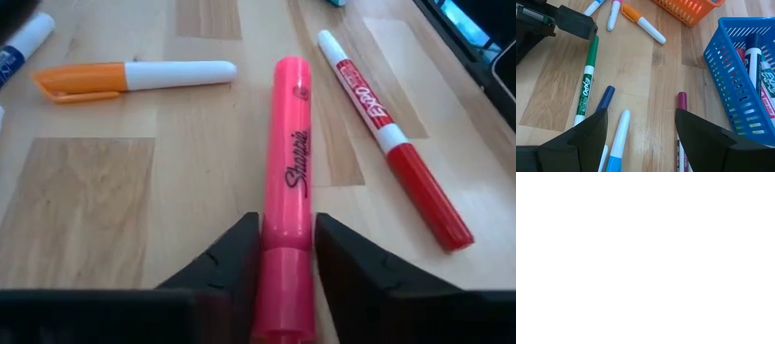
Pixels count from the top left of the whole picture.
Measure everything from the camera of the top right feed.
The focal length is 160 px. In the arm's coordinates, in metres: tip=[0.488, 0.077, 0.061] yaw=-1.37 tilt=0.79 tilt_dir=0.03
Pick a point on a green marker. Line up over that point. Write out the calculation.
Green marker: at (587, 83)
Where the gripper would land: (627, 127)
Error right in the picture ≈ -0.047 m
Error up in the picture ≈ 0.047 m
Picture right, in the arm's axes = (cos(yaw), sin(yaw)) = (cos(-1.37), sin(-1.37)) = (0.199, -0.980)
Picture up, in the arm's axes = (-sin(yaw), cos(yaw)) = (0.980, 0.199)
Move = error right × picture right + error up × picture up = -0.047 × (0.199, -0.980) + 0.047 × (0.980, 0.199) = (0.037, 0.055) m
New position = tip + move = (0.488, 0.077) + (0.037, 0.055) = (0.525, 0.132) m
Length of the move = √(0.037² + 0.055²) = 0.066 m
Lined up before the move (within 0.02 m)? 0.066 ≥ 0.02, so no
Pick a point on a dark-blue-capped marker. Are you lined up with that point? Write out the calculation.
Dark-blue-capped marker: at (606, 97)
Where the gripper would land: (627, 127)
Error right in the picture ≈ -0.024 m
Error up in the picture ≈ 0.033 m
Picture right, in the arm's axes = (cos(yaw), sin(yaw)) = (cos(-1.37), sin(-1.37)) = (0.199, -0.980)
Picture up, in the arm's axes = (-sin(yaw), cos(yaw)) = (0.980, 0.199)
Move = error right × picture right + error up × picture up = -0.024 × (0.199, -0.980) + 0.033 × (0.980, 0.199) = (0.028, 0.030) m
New position = tip + move = (0.488, 0.077) + (0.028, 0.030) = (0.516, 0.107) m
Length of the move = √(0.028² + 0.030²) = 0.041 m
Lined up (within 0.02 m)? 0.041 ≥ 0.02, so no
